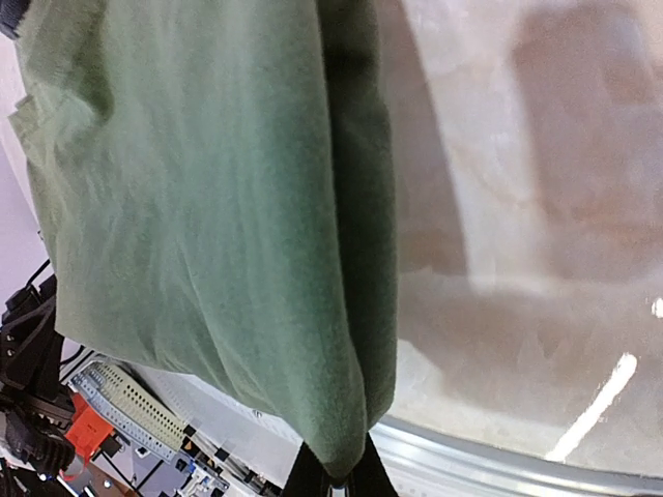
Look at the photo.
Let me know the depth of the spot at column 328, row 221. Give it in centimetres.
8.0
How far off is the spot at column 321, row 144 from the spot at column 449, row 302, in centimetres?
7.4
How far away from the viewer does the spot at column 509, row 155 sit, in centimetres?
8.1
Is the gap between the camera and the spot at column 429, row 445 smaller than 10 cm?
No
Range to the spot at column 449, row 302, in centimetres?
11.8
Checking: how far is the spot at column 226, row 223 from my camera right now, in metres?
0.120
